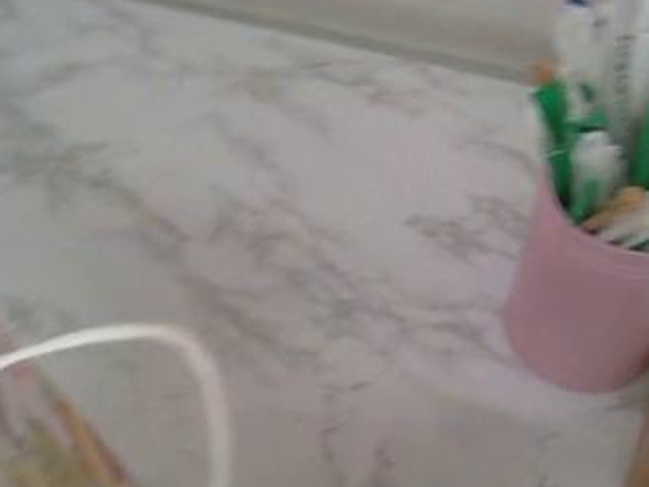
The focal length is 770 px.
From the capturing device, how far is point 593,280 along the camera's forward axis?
1.315 ft

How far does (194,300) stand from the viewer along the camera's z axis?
1.826 feet

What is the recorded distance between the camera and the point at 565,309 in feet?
1.430

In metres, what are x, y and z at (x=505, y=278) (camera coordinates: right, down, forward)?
(0.129, 0.026, 0.550)

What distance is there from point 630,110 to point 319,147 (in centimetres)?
29.4

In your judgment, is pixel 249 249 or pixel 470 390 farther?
pixel 249 249

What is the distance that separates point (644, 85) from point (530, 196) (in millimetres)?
207

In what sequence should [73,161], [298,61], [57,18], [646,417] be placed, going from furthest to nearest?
[57,18] → [298,61] → [73,161] → [646,417]

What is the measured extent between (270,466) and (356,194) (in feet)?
0.734

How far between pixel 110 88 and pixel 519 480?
0.473 metres

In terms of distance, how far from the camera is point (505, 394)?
0.499 meters

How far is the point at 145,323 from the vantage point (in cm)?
54.8

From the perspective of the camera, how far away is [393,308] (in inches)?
21.35

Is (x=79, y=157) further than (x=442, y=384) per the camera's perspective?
Yes

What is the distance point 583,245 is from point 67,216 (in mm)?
401

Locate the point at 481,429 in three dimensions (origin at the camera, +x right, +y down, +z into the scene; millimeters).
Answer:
(101, 119, 486)

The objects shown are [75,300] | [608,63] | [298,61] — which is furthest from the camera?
[298,61]

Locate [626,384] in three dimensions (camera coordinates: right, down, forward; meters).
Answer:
(0.196, 0.091, 0.491)

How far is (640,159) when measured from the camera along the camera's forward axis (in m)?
0.377

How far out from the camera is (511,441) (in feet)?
1.577

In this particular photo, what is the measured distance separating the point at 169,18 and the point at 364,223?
30.4 cm

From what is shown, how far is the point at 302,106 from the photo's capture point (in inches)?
26.01
